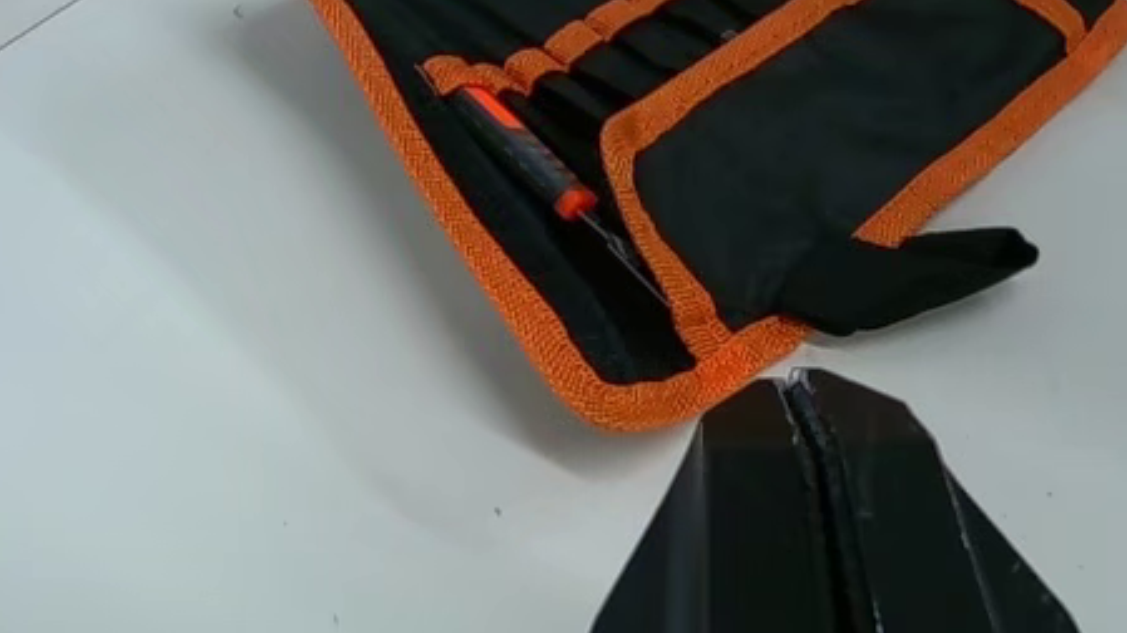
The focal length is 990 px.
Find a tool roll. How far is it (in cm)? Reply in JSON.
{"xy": [769, 36], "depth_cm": 24.7}
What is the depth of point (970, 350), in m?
0.204
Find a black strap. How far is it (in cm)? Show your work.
Pixel: (847, 287)
Opposite edges: (779, 301), (1032, 246)
Apparent span = √((1032 − 779)² + (301 − 246)²) = 259 px
Actual span ≈ 5.6 cm
Depth = focal length × actual span ÷ apparent span = 990 × 5.6 ÷ 259 = 21.4 cm
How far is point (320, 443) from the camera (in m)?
0.188
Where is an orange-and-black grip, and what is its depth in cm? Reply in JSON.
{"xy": [495, 124], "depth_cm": 20.9}
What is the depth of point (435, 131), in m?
0.200
